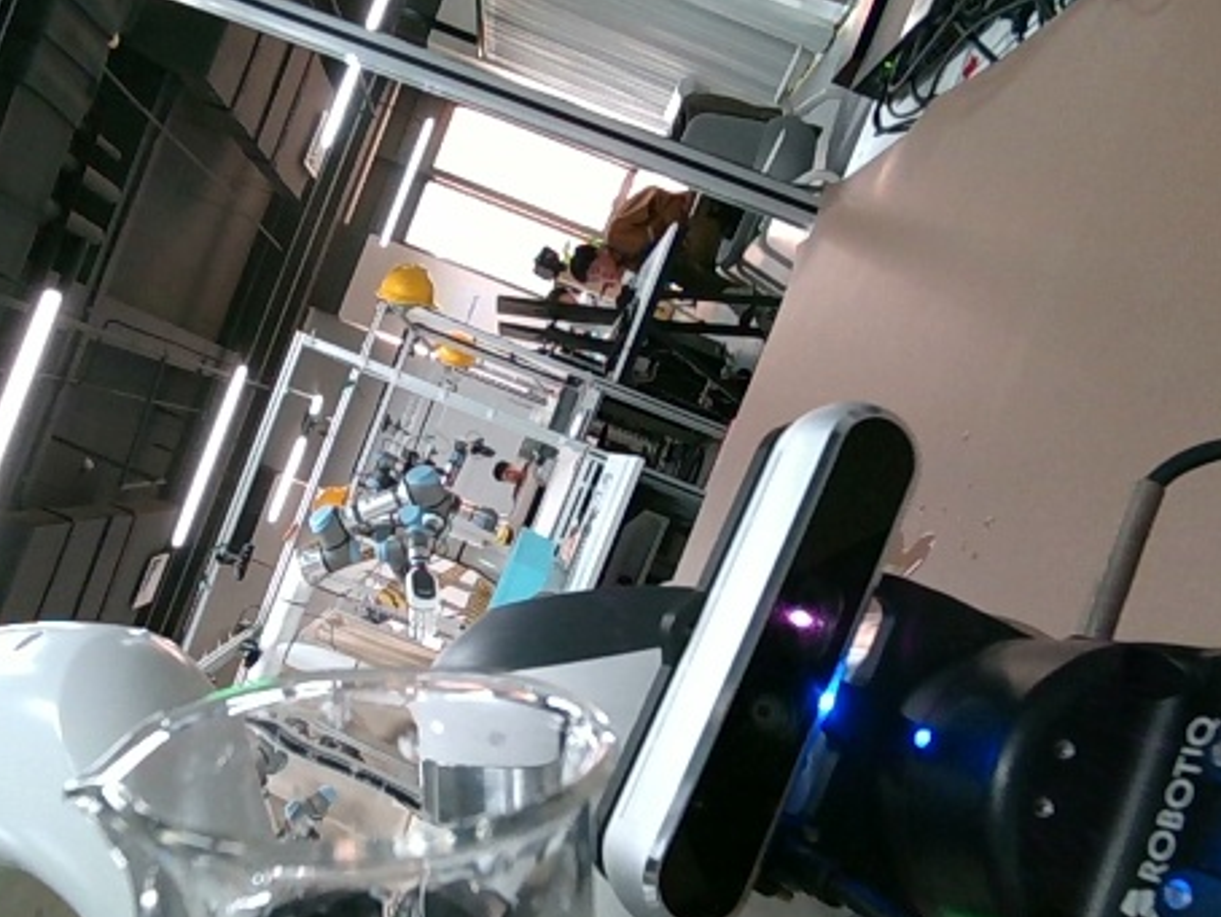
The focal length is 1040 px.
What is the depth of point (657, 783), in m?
0.189
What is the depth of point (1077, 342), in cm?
56.8
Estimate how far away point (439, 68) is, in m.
1.349
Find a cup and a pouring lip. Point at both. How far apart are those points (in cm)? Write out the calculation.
Cup: pixel (356, 851), depth ≈ 10.2 cm
Pouring lip: pixel (100, 789), depth ≈ 10.9 cm
Offset across the image ≈ 2.8 cm
Depth offset = 10.9 - 10.2 = 0.7 cm
Distance = sqrt(offset across the image^2 + depth offset^2) = sqrt(2.8^2 + 0.7^2) = 2.9 cm
